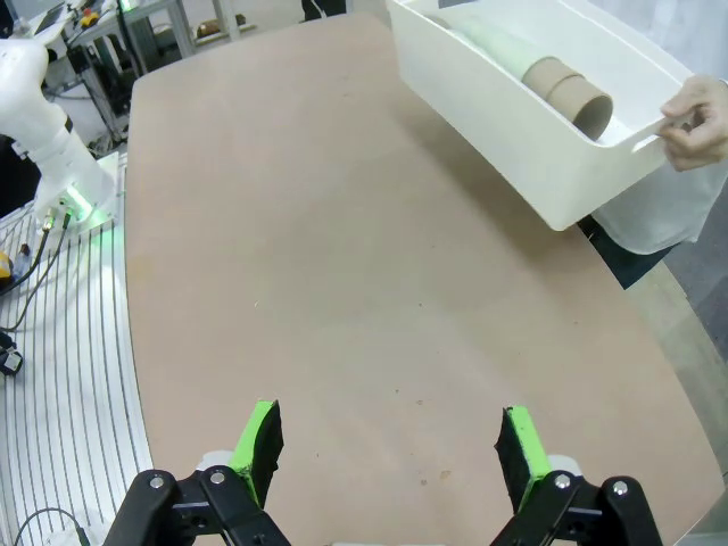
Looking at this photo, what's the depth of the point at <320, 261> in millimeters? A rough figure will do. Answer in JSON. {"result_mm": 503}
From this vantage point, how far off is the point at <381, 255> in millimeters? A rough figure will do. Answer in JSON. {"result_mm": 503}
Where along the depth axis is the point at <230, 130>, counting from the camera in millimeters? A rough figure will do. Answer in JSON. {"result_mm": 653}
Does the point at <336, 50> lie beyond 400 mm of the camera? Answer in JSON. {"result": true}
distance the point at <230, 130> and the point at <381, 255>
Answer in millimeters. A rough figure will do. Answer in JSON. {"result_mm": 372}
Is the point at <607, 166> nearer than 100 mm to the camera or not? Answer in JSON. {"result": false}
